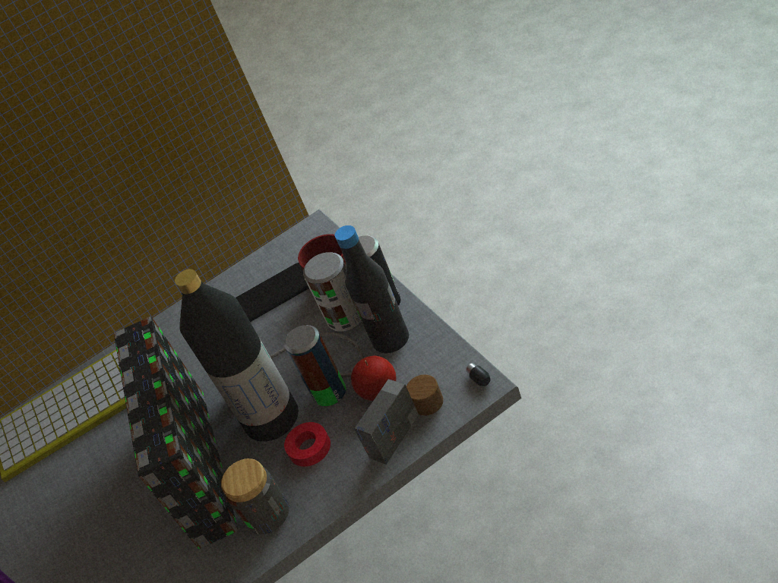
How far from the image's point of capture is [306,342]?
55.03 inches

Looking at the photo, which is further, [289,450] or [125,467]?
[125,467]

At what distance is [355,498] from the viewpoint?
135.7 centimetres

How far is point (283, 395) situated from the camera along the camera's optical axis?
144.4cm

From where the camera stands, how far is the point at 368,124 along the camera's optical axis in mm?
3156

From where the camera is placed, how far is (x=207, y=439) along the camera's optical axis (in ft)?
4.737

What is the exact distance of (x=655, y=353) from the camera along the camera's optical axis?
2.221 metres

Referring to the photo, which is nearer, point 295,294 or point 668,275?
point 295,294

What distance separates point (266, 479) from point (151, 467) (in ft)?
0.507

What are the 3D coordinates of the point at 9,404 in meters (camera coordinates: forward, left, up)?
(1.828, 0.702, -0.210)

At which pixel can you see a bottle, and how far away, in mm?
(235, 359), 1346 mm

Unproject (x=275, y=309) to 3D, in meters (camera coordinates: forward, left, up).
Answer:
(1.666, 0.191, -0.030)

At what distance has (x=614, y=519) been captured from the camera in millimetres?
1970

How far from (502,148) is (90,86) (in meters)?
1.510

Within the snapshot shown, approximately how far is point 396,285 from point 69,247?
0.587 meters

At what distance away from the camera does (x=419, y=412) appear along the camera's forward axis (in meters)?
1.418

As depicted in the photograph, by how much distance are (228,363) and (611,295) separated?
1.277 meters
